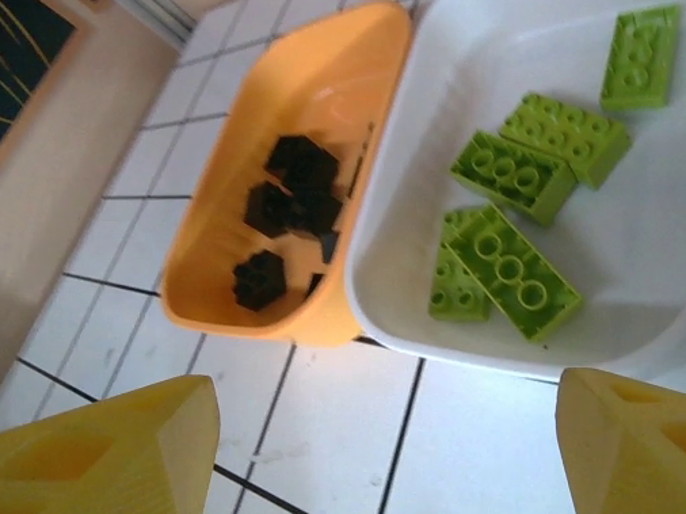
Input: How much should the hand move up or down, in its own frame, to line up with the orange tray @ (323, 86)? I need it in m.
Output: 0.042 m down
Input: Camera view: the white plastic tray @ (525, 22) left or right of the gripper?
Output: Right
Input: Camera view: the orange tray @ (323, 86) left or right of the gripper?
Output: Left
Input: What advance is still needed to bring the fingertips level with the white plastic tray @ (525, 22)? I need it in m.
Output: 0.297 m
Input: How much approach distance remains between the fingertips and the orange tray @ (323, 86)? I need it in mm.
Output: 385 mm
